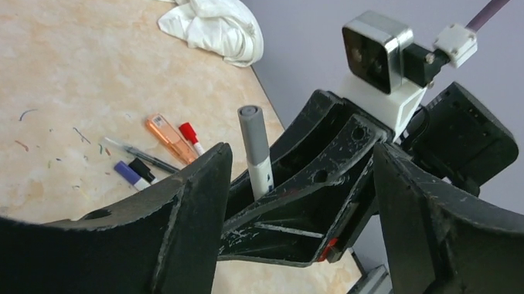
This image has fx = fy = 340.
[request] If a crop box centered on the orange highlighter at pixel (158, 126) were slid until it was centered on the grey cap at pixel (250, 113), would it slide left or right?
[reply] right
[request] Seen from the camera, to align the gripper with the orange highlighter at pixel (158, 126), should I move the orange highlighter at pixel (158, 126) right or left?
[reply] right
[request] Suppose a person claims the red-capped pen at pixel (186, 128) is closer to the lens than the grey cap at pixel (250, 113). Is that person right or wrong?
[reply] wrong
